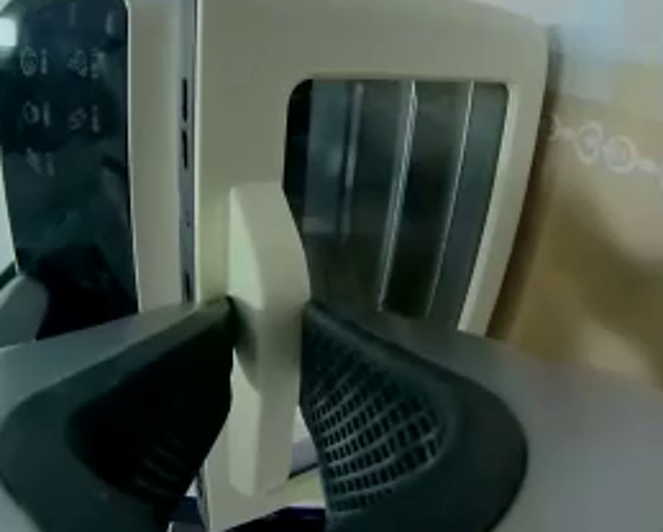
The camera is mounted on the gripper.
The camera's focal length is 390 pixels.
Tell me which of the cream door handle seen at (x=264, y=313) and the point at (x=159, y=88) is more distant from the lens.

My answer is the point at (x=159, y=88).

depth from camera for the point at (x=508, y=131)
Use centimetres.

15 cm, roughly.

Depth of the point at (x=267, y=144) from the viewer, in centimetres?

Approximately 10 cm.

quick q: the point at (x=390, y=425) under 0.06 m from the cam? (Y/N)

N.

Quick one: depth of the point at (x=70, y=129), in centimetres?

Around 13 cm.

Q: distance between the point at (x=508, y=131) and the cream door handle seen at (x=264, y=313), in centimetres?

I get 12 cm.

